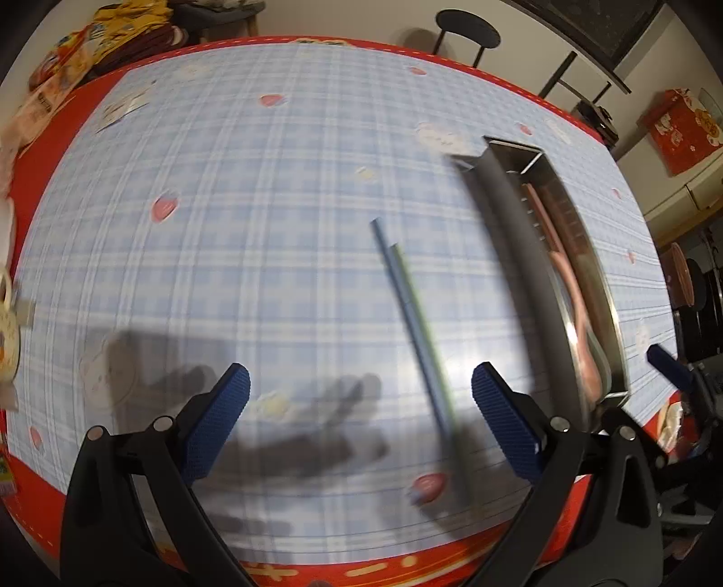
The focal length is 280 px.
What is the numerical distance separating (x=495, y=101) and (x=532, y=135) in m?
0.081

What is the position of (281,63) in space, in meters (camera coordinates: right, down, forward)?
(-0.106, -0.299, 0.267)

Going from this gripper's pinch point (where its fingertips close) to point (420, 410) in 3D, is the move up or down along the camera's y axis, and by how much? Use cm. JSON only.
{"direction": "down", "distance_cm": 4.6}

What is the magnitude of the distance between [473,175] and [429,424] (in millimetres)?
233

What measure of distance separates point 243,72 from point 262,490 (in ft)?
1.412

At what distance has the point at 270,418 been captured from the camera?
152 mm

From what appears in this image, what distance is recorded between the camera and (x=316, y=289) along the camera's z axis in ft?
0.602

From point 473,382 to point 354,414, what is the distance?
0.084 meters

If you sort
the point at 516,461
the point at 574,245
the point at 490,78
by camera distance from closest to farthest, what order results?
the point at 516,461 → the point at 574,245 → the point at 490,78

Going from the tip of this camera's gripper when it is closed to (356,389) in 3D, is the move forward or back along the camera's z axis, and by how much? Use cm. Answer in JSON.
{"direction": "forward", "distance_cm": 3.7}

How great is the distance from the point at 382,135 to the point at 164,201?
8.25 inches

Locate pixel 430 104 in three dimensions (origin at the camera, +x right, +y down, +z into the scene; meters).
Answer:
(0.085, -0.230, 0.282)

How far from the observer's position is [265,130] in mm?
221

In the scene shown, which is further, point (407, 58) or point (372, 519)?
point (407, 58)

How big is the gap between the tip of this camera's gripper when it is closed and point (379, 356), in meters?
0.049

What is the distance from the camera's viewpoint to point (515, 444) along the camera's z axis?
69mm

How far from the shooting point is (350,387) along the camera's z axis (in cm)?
16.7

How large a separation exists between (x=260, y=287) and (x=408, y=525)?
7.79 inches

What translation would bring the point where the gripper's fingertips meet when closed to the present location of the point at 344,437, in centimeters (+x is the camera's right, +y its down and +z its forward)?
(-1.1, 5.7, 2.6)

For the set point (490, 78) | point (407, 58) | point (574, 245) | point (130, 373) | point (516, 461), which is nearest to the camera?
point (516, 461)

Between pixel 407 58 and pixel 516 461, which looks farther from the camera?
pixel 407 58

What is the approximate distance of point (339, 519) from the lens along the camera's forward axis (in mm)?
136

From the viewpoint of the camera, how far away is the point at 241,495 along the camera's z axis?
0.130m

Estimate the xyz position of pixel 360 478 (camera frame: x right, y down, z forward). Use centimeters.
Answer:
(-0.1, 12.1, 14.9)

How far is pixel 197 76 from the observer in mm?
239

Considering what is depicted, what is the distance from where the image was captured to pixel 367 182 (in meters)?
0.220

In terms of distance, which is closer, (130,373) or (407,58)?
(130,373)
